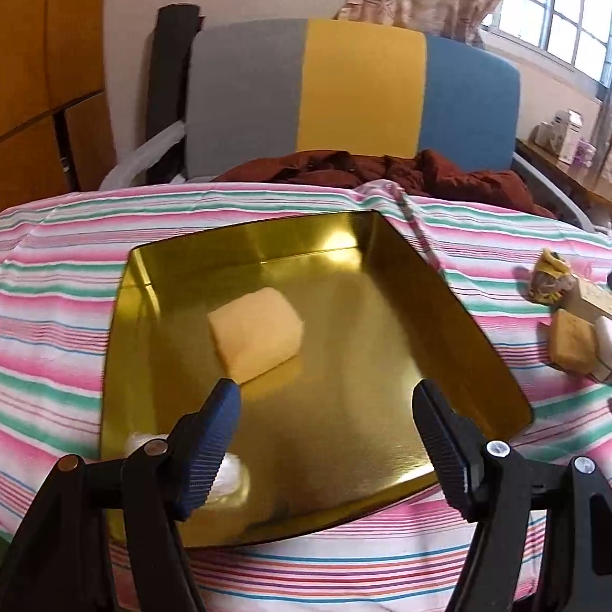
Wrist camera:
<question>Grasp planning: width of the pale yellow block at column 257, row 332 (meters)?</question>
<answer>about 0.072 meters</answer>
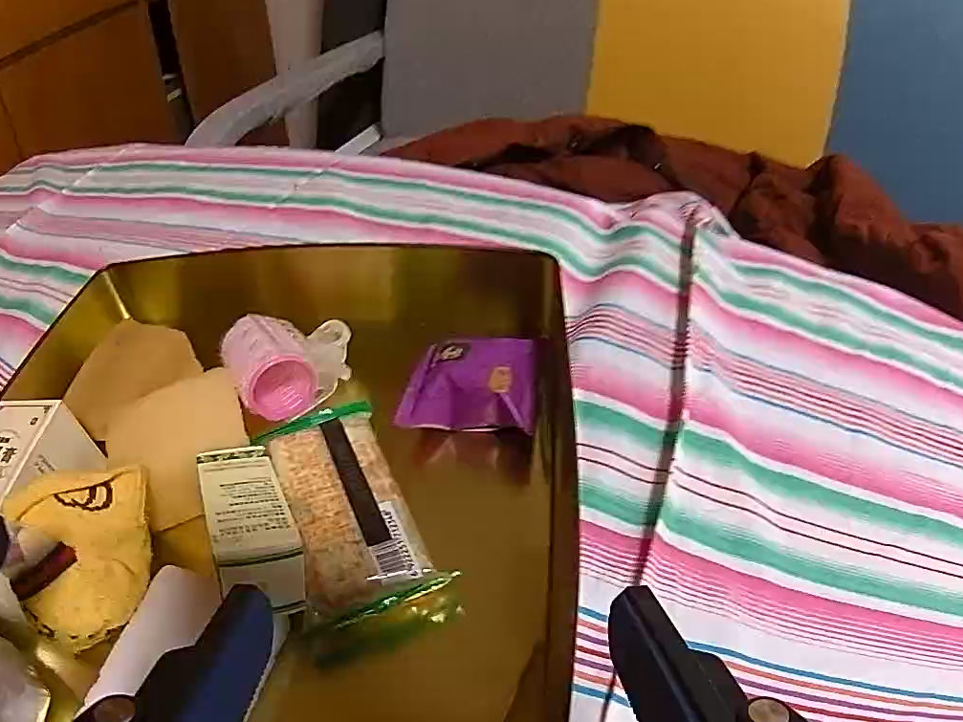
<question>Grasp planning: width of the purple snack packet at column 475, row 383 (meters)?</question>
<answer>about 0.057 meters</answer>
